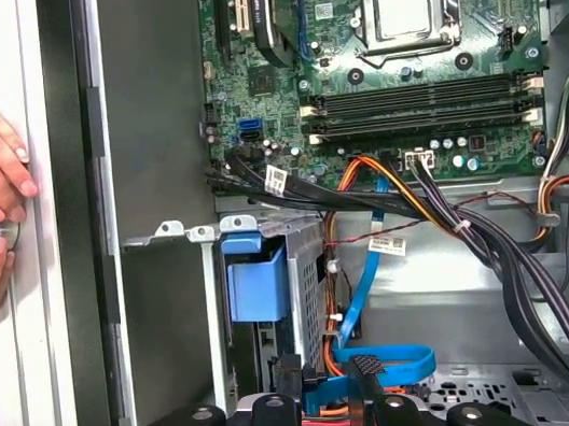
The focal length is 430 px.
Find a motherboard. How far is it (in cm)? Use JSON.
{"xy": [399, 54], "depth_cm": 30.5}
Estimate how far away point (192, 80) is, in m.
0.32
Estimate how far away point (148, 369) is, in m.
0.24
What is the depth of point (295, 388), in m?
0.14
